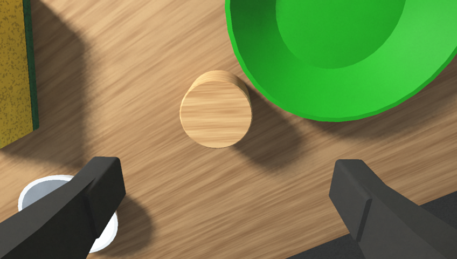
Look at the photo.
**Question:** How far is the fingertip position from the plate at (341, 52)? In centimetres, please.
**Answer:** 13.4 cm

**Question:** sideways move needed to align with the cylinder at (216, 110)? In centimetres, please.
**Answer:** left by 0.7 cm

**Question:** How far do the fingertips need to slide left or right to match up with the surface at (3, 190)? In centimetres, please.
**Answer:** left by 20.7 cm

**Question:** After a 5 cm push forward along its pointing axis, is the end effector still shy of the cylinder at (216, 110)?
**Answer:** yep

